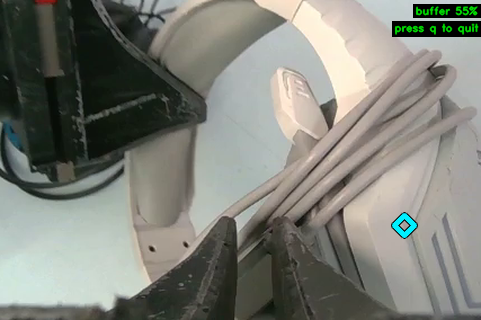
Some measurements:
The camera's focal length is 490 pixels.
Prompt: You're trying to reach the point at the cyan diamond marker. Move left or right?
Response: right

